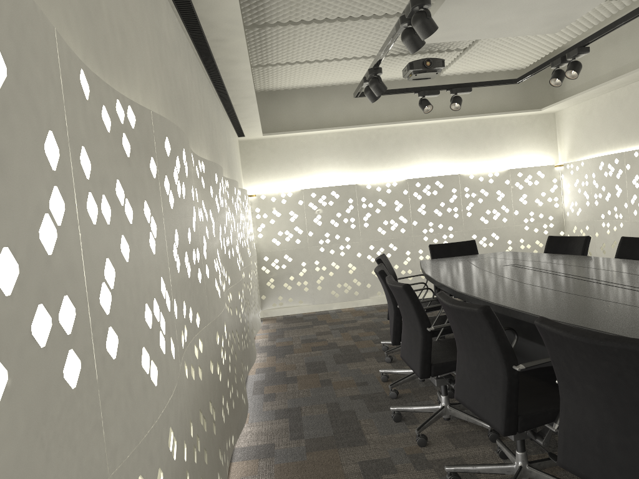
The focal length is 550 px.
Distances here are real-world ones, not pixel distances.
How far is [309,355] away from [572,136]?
398 centimetres

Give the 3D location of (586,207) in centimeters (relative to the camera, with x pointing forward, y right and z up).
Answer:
(590, 285, 34)

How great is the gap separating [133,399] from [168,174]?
705 mm

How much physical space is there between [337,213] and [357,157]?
68 cm

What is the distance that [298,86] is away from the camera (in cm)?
589

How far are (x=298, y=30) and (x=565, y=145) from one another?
3743 millimetres

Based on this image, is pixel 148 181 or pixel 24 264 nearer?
pixel 24 264

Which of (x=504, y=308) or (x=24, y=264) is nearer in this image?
(x=24, y=264)

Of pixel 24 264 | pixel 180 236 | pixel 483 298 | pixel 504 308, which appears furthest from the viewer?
pixel 483 298

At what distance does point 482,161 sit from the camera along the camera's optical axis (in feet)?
21.2

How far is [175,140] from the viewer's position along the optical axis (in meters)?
1.57

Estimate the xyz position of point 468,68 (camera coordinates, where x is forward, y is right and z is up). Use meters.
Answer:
(5.88, 1.59, 1.81)

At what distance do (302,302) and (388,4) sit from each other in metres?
3.54

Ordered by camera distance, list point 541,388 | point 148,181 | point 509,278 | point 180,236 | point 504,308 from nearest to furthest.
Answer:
point 148,181
point 180,236
point 541,388
point 504,308
point 509,278

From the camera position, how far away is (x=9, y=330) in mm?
572

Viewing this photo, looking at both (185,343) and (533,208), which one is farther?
(533,208)

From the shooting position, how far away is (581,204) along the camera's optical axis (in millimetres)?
5997

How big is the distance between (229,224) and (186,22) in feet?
3.95

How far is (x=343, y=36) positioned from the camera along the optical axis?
4394 mm

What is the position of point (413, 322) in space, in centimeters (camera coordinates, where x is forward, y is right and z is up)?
(260, 44, -39)

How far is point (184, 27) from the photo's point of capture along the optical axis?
2522 millimetres

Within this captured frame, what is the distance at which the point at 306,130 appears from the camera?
6.05 metres

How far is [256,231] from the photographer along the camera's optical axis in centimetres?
614
